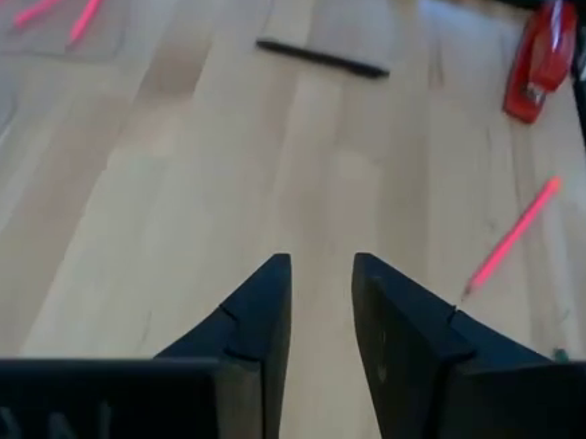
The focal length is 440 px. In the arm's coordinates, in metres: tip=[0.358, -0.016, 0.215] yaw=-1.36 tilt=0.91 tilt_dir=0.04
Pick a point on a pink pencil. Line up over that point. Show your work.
Pink pencil: pixel (551, 188)
Going straight down, the gripper lands at: (230, 394)
Gap right in the picture ≈ 0.310 m
Gap up in the picture ≈ 0.196 m
Picture right, in the arm's axes = (cos(yaw), sin(yaw)) = (cos(-1.36), sin(-1.36)) = (0.209, -0.978)
Picture up, in the arm's axes = (-sin(yaw), cos(yaw)) = (0.978, 0.209)
Move = gap right * picture right + gap up * picture up = 0.310 * (0.209, -0.978) + 0.196 * (0.978, 0.209) = (0.256, -0.262) m
Target = tip + move = (0.358, -0.016) + (0.256, -0.262) = (0.614, -0.278) m
Length of the move = sqrt(0.256^2 + (-0.262)^2) = 0.366 m
Already lined up (within 0.02 m)? 0.366 >= 0.02, so no
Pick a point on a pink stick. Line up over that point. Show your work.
Pink stick: pixel (42, 7)
Going straight down, the gripper lands at: (230, 394)
Gap right in the picture ≈ -0.207 m
Gap up in the picture ≈ 0.339 m
Picture right, in the arm's axes = (cos(yaw), sin(yaw)) = (cos(-1.36), sin(-1.36)) = (0.209, -0.978)
Picture up, in the arm's axes = (-sin(yaw), cos(yaw)) = (0.978, 0.209)
Move = gap right * picture right + gap up * picture up = -0.207 * (0.209, -0.978) + 0.339 * (0.978, 0.209) = (0.288, 0.273) m
Target = tip + move = (0.358, -0.016) + (0.288, 0.273) = (0.646, 0.257) m
Length of the move = sqrt(0.288^2 + 0.273^2) = 0.397 m
Already lined up (within 0.02 m)? 0.397 >= 0.02, so no
